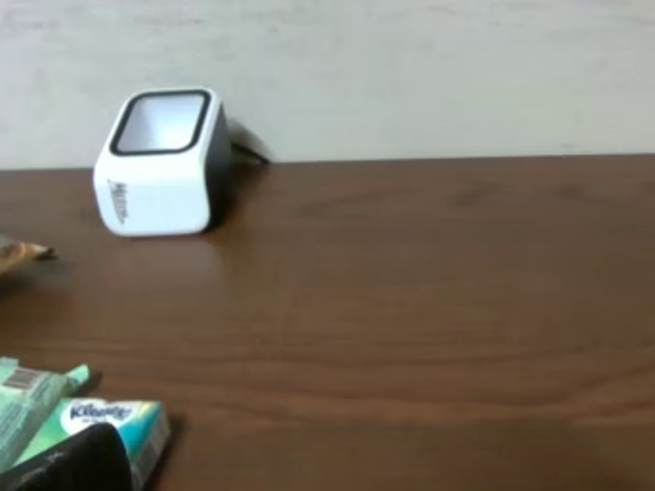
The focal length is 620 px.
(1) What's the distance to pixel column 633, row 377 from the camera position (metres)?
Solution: 0.315
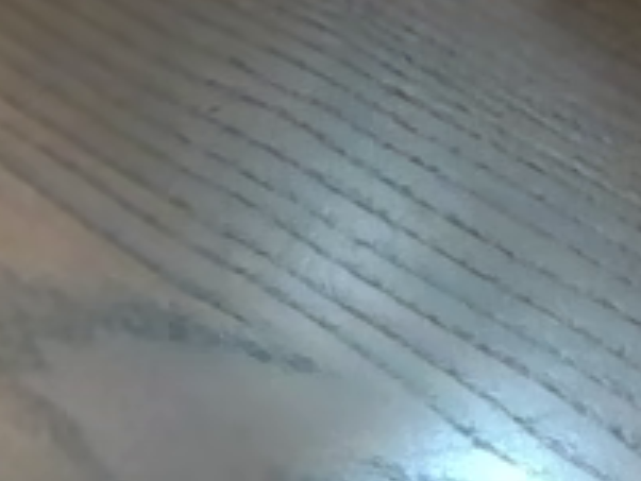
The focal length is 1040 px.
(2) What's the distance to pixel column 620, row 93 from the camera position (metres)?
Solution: 0.198
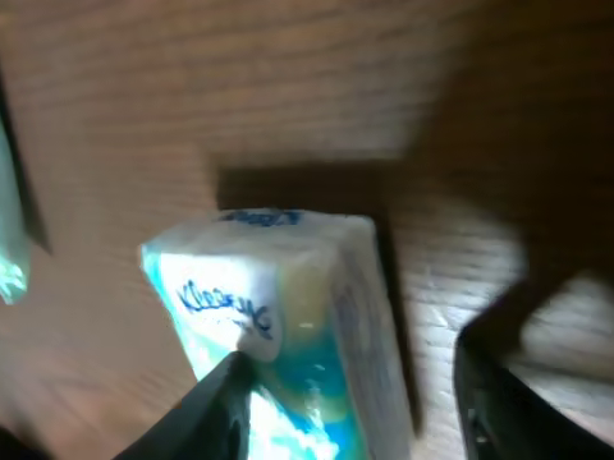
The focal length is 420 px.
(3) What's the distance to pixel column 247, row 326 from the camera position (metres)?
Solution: 0.087
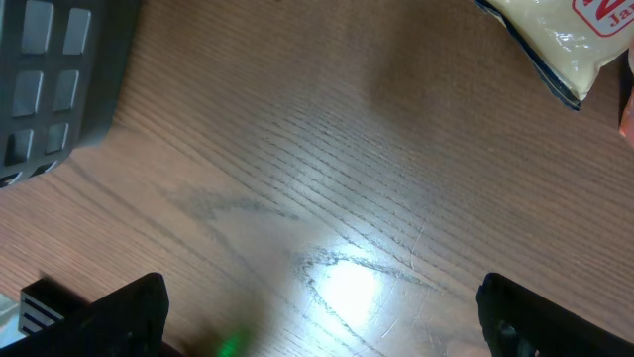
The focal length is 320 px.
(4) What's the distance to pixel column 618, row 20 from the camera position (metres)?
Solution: 0.124
